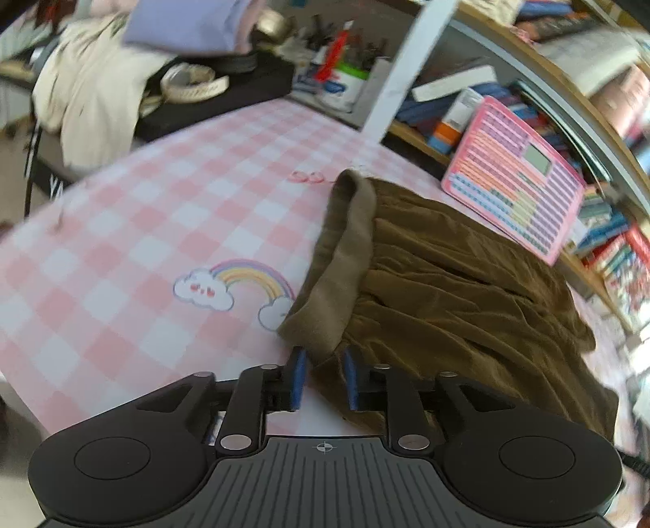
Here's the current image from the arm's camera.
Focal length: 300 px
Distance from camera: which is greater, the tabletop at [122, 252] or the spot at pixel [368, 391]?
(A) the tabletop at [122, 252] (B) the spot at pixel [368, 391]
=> A
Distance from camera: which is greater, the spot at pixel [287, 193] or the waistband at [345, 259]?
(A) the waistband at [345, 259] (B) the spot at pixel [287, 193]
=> B
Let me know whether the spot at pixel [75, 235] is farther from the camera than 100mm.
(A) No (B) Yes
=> B
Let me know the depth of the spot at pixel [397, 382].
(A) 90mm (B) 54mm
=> A
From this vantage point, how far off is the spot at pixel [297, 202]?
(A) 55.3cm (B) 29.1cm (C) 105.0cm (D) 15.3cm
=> B
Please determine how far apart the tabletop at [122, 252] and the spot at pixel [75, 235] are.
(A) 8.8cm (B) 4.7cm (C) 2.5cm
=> B
